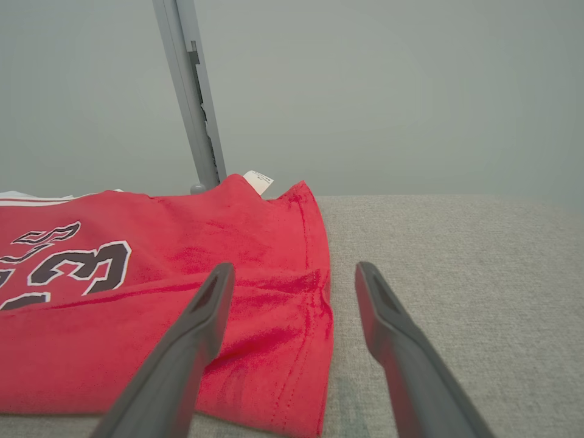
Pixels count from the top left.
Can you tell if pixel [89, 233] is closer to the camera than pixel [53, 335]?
No

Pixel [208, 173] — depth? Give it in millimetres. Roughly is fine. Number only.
655

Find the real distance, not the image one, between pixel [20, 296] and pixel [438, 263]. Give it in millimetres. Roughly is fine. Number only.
279

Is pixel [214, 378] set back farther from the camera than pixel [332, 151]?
No

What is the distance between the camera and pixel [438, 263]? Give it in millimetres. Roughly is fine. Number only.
211

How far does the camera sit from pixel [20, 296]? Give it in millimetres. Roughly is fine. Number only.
183

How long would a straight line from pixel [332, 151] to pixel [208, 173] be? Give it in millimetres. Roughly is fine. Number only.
267

